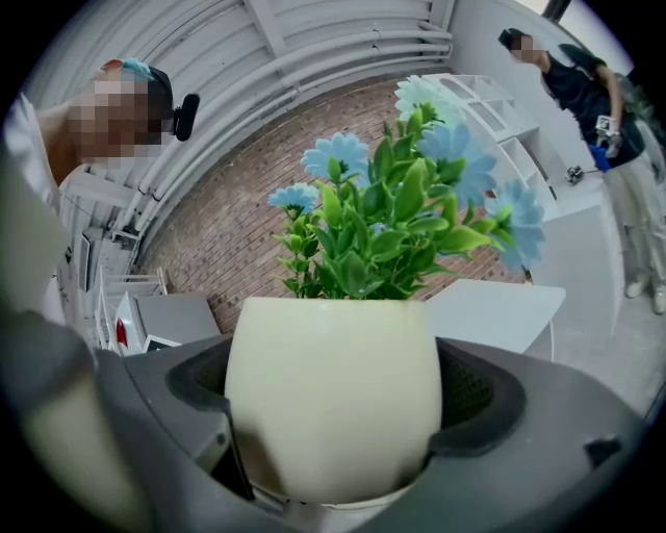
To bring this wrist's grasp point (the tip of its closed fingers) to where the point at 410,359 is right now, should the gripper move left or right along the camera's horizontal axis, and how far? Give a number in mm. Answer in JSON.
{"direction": "right", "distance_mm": 40}

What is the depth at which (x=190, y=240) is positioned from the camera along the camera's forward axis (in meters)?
1.236

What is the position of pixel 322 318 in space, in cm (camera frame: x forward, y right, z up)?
(6.3, -0.5, -2.2)

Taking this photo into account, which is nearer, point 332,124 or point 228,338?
point 228,338

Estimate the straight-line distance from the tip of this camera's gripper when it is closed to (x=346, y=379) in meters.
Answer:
0.057

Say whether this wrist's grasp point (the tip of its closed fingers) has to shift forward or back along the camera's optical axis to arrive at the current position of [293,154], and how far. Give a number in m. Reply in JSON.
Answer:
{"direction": "forward", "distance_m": 0.960}

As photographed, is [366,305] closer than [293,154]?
Yes

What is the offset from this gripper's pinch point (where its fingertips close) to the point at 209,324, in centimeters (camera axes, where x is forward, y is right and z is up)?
(92.7, -98.5, -41.9)

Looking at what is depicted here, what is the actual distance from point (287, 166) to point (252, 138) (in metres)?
0.590

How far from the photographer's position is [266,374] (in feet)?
0.177

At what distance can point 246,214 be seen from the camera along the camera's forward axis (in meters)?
1.122

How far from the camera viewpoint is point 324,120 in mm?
1040

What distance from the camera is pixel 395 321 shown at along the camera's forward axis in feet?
0.212

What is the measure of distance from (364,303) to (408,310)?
0.023m

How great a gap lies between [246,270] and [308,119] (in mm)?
1380

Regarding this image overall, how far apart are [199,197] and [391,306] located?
1929 millimetres

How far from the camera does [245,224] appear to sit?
1.121m

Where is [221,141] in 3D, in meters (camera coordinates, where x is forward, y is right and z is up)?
(1.042, -1.035, 1.150)

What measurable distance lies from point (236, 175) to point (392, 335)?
5.330 feet

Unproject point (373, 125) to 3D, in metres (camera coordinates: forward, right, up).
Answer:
(0.960, 0.306, 1.081)

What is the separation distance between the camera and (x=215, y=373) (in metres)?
0.058

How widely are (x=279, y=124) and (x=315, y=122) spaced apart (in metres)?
0.358

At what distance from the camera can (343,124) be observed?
1.006m

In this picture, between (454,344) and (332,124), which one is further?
(332,124)

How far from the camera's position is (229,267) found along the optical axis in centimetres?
114.0
